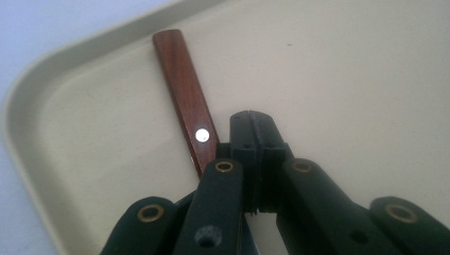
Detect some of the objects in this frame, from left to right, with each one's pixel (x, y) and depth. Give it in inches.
wooden handle knife: [193, 115]; 4.4 in
beige tray: [360, 90]; 5.5 in

